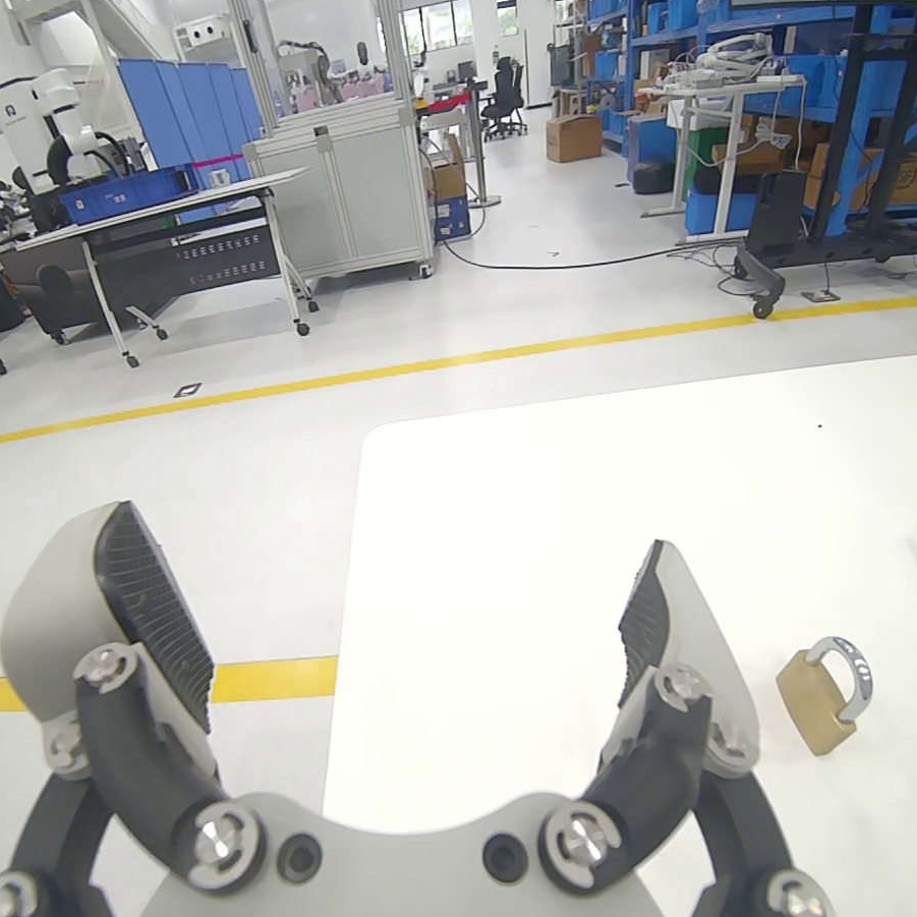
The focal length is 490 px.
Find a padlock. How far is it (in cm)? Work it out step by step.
Position in the image: (823, 718)
Edges: (808, 649), (851, 733)
Size in the image = sqrt((851 - 808)**2 + (733 - 649)**2) = 94 px
Real size ~ 4.2 cm
Distance from the camera = focal length * real size / size in the image = 490 * 4.2 / 94 = 21.9 cm
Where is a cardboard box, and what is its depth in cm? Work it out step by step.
Position in the image: (575, 135)
Edges: (547, 138), (602, 138)
Size in the image = 602 - 547 = 55 px
Real size ~ 58.5 cm
Distance from the camera = focal length * real size / size in the image = 490 * 58.5 / 55 = 521.2 cm
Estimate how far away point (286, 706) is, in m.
1.102
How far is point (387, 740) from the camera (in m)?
0.290
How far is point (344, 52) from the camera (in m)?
2.980
